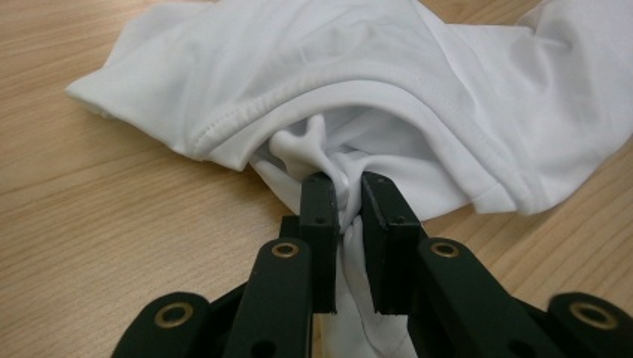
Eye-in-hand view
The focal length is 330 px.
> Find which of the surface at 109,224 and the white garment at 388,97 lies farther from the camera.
The surface at 109,224 is the more distant one.
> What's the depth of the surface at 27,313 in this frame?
I'd say 105 mm.
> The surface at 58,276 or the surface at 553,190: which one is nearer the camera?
That's the surface at 58,276.
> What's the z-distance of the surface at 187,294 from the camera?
It's about 60 mm away.
